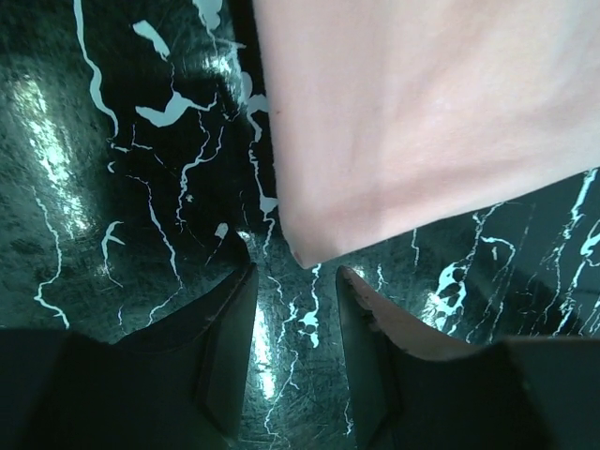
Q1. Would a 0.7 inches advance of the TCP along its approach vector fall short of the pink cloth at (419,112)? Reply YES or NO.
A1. YES

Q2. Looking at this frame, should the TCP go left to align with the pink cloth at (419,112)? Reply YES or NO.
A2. NO

